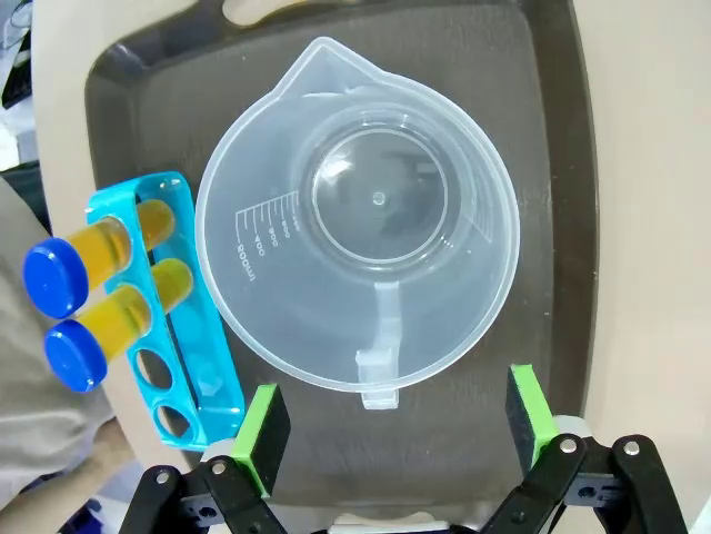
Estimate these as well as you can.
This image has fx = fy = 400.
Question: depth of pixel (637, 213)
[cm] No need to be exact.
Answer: It's roughly 21 cm from the lens.

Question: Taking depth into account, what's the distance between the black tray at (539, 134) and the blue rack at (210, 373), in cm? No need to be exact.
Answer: Around 26 cm.

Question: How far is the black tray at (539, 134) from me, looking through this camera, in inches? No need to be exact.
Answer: About 8 in.

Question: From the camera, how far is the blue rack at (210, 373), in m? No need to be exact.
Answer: Looks like 0.26 m.

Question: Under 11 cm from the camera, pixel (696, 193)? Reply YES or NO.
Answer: NO.

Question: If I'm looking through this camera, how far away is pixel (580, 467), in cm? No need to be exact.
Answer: Somewhere near 8 cm.

